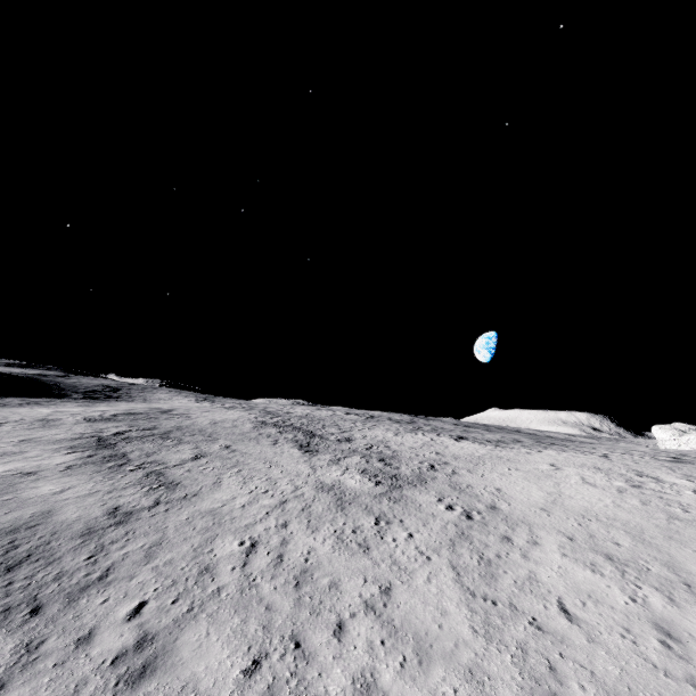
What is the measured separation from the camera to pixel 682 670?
751cm

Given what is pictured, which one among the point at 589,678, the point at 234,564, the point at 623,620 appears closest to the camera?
the point at 589,678

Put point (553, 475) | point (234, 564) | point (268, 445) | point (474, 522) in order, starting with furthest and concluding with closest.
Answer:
point (268, 445) > point (553, 475) > point (474, 522) > point (234, 564)

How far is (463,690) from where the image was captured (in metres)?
7.12

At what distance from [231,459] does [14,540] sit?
1219 centimetres

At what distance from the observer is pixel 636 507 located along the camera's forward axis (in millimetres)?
16187

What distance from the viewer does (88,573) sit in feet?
35.0

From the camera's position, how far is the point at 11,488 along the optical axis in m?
16.4

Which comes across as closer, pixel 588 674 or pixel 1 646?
pixel 588 674

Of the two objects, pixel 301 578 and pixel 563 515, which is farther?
pixel 563 515

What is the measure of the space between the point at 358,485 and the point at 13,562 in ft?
45.1

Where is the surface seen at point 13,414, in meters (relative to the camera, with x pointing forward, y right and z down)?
(34.38, -31.83, 6.52)

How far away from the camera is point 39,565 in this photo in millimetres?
10897

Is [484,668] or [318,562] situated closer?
[484,668]

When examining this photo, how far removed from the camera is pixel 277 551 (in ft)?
40.2

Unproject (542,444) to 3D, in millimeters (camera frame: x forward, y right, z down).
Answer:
(38769, 20702, 10574)

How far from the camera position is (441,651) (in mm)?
8103

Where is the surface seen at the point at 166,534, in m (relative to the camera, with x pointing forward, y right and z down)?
(13.16, -6.60, 6.90)

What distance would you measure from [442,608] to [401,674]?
2460mm

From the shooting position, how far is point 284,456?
2564 cm

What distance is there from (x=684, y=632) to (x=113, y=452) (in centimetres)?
2736

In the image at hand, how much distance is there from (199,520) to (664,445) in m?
71.4

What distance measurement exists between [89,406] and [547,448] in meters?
58.6
